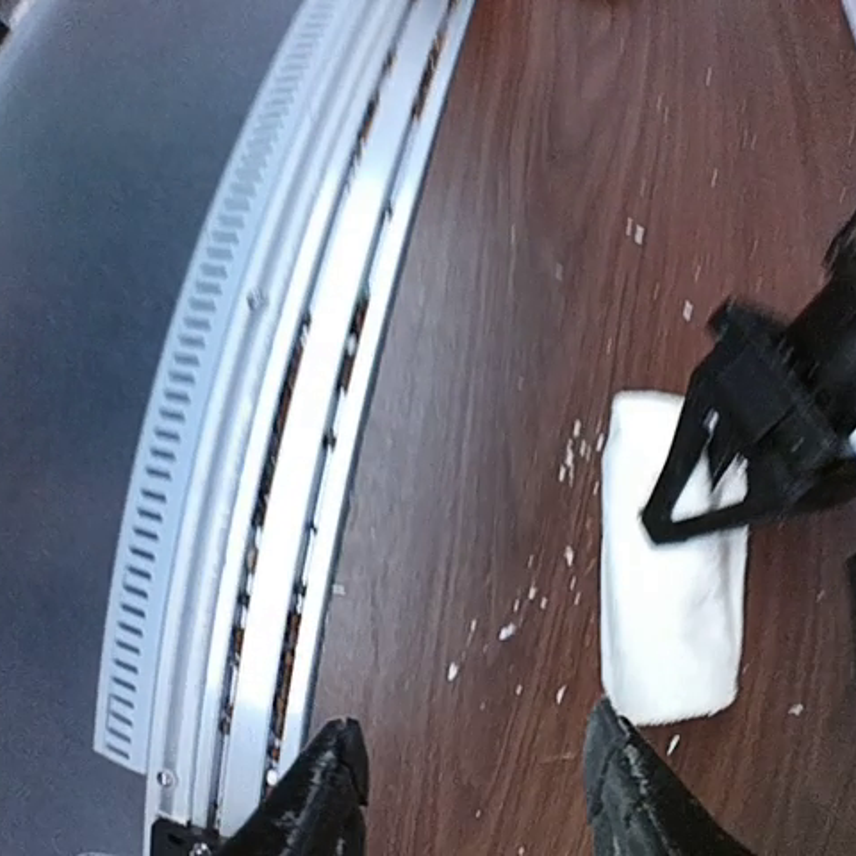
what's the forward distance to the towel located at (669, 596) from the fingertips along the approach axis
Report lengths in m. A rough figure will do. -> The towel located at (669, 596): 0.13 metres.
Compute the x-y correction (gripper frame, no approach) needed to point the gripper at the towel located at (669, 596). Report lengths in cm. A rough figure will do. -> The in-plane displacement from the gripper axis to the towel located at (669, 596) amounts to 8 centimetres to the right and 8 centimetres down.
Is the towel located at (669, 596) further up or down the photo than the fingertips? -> The towel located at (669, 596) is further up in the photo.
